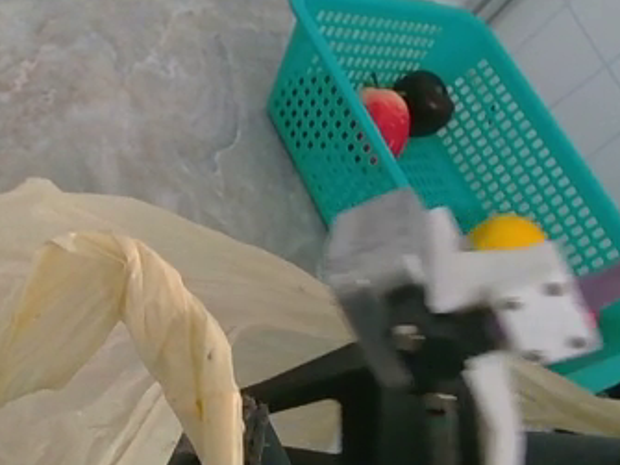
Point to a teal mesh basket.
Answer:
(339,91)

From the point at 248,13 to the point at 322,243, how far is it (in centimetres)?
26.0

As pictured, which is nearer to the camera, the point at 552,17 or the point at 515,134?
the point at 515,134

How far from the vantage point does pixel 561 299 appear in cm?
16.0

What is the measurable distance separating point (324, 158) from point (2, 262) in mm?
403

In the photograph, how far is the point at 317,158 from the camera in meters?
0.576

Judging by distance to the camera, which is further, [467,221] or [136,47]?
[467,221]

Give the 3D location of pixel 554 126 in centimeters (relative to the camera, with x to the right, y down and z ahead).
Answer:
(21.8, -9.6, 68.0)

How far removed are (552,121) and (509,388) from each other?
1.797 feet

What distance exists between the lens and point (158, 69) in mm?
574

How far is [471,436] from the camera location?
198mm

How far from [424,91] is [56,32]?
339mm

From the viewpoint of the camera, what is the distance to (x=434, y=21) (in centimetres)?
68.8

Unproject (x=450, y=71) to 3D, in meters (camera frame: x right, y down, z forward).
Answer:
(0.137, -0.159, 0.731)

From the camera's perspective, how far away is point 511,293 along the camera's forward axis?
0.526 feet

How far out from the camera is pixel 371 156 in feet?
1.699

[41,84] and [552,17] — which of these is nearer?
[41,84]

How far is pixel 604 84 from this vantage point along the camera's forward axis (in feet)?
2.723
